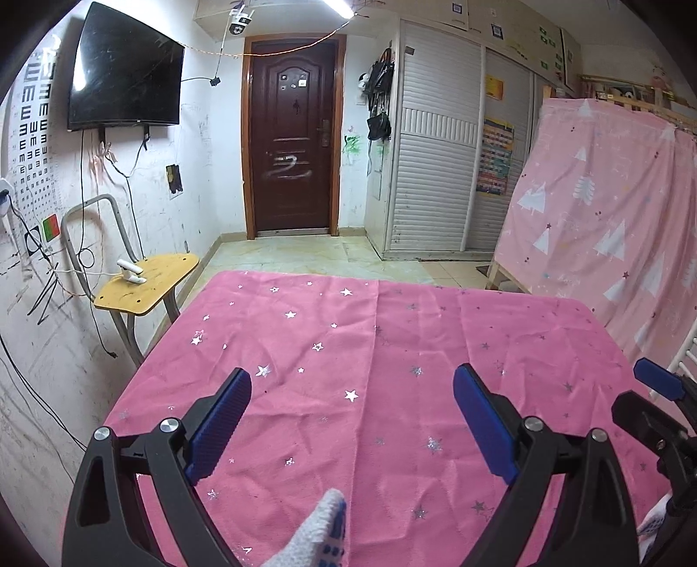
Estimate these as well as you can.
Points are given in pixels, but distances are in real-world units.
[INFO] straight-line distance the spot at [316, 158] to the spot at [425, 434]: 253 cm.
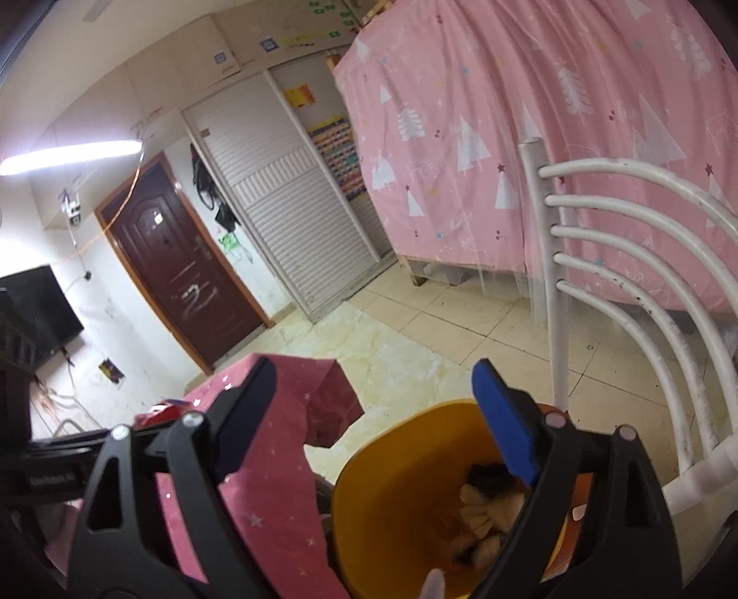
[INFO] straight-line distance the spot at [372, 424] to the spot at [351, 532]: 95 cm.
